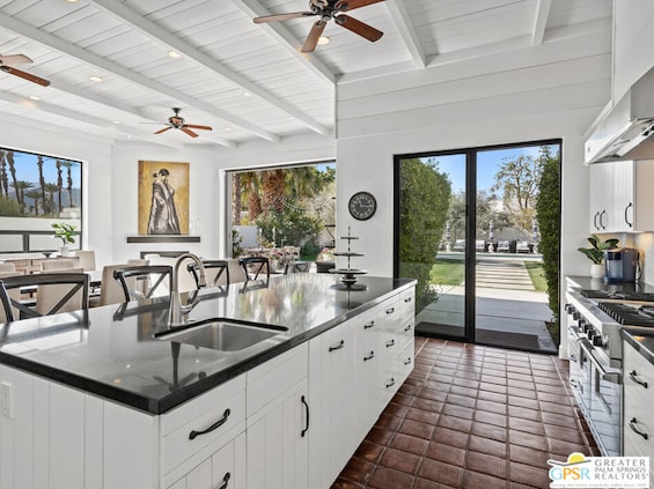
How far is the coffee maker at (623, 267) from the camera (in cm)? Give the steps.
Opposite edges: (623, 247), (623, 282)
Real size ≈ 29.2 cm
Size in the image = 282 - 247 = 35 px
Focal length ≈ 400 px
Distance = focal length × real size / size in the image = 400 × 29.2 / 35 = 333.7 cm
